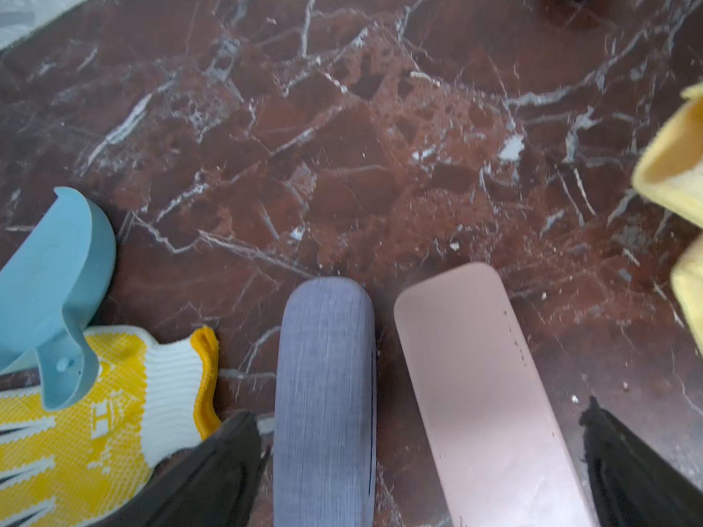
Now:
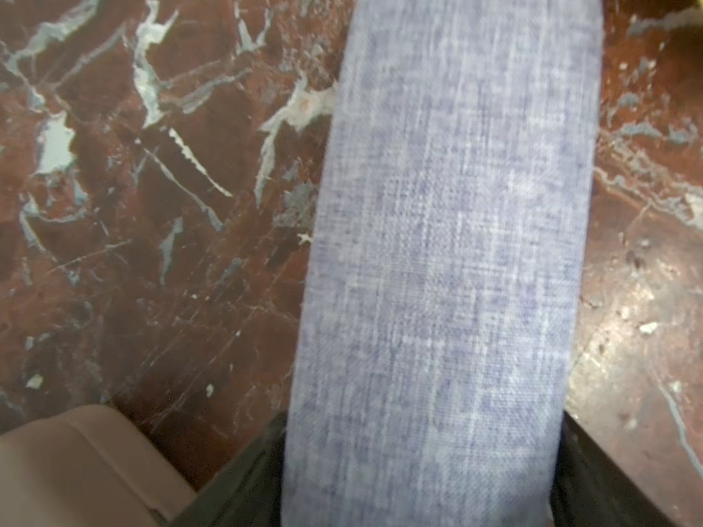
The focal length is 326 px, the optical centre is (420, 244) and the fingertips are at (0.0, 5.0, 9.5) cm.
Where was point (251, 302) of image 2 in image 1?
[584, 266]
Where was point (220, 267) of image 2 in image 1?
[574, 242]
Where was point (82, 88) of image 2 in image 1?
[537, 129]
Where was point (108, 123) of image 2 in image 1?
[543, 151]
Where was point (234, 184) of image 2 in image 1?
[598, 209]
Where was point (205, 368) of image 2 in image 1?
[546, 284]
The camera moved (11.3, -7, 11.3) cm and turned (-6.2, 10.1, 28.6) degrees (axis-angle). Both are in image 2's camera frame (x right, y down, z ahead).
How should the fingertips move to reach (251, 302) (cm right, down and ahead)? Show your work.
In image 1: (584, 266)
Lens distortion: small
Corrected for the turn = (584, 266) rotated by (6.2, -10.1, -28.6) degrees = (503, 169)
Shift in x = 503 - 251 = 252 px
Pixels from centre = 503 - 420 = 83 px
Depth = (focal length × move right - pixels from centre × move ahead) / shift = (326 × 11.3 - 83 × 11.3) / 252 = (3683.8 - 937.9) / 252 = 2745.9 / 252 = 10.9 cm
Right of the camera = (x - centre x) × depth / focal length = (251 - 420) × 10.9 / 326 = -5.7 cm
Down from the camera = (y - centre y) × depth / focal length = (302 - 244) × 10.9 / 326 = 1.9 cm
From the fingertips = (right, down, depth) - fingertips = (-5.7, 1.9, 10.9) - (0.0, 5.0, 9.5) = (-5.7, -3.1, 1.4) cm
Would the fingertips close on that exact spot? no
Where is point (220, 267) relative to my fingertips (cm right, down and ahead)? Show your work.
In image 1: (574, 242)
Lens distortion: small
Corrected for the turn = (574, 242) rotated by (6.2, -10.1, -28.6) degrees = (486, 152)
Shift in x = 486 - 220 = 266 px
Pixels from centre = 486 - 420 = 66 px
Depth = (focal length × move right - pixels from centre × move ahead) / shift = (326 × 11.3 - 66 × 11.3) / 266 = (3683.8 - 745.8) / 266 = 2938 / 266 = 11.0 cm
Right of the camera = (x - centre x) × depth / focal length = (220 - 420) × 11.0 / 326 = -6.7 cm
Down from the camera = (y - centre y) × depth / focal length = (267 - 244) × 11.0 / 326 = 0.8 cm
From the fingertips = (right, down, depth) - fingertips = (-6.7, 0.8, 11.0) - (0.0, 5.0, 9.5) = (-6.7, -4.2, 1.5) cm
Would the fingertips close on that exact spot? no
